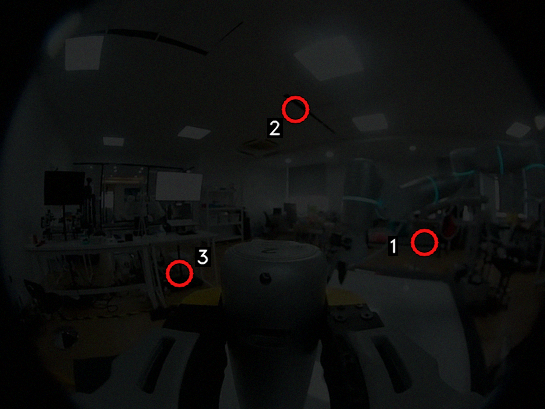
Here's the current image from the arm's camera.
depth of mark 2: 2.62 metres
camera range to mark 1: 1.24 metres
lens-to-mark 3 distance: 2.41 metres
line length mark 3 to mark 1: 3.19 metres
